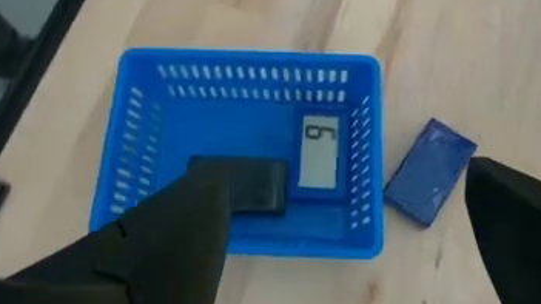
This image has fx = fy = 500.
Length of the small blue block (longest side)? about 5.9cm
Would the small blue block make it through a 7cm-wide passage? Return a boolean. true
